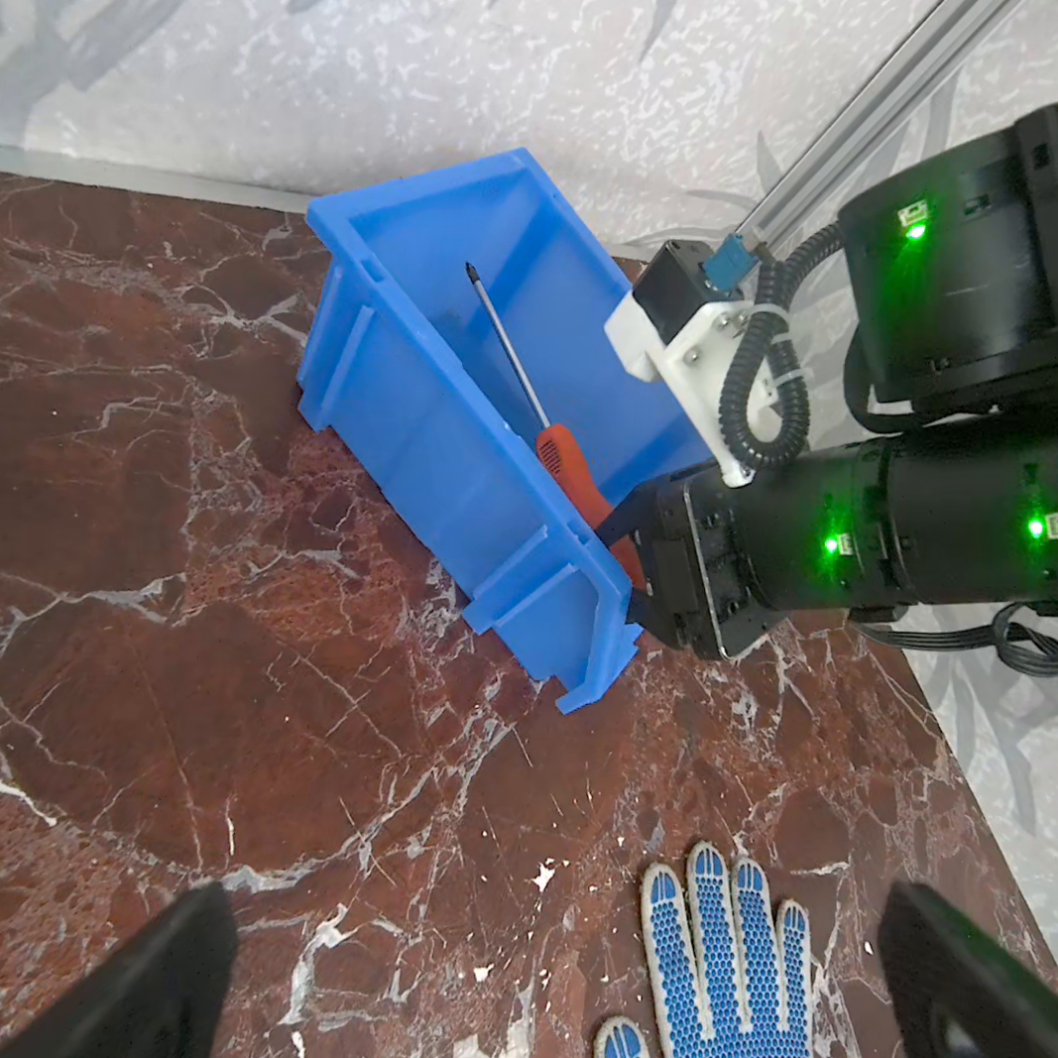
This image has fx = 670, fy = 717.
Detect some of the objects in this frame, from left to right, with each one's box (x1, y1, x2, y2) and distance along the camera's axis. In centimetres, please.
- blue plastic bin: [298, 150, 708, 712]; 30.4 cm
- orange screwdriver: [465, 263, 644, 589]; 34.0 cm

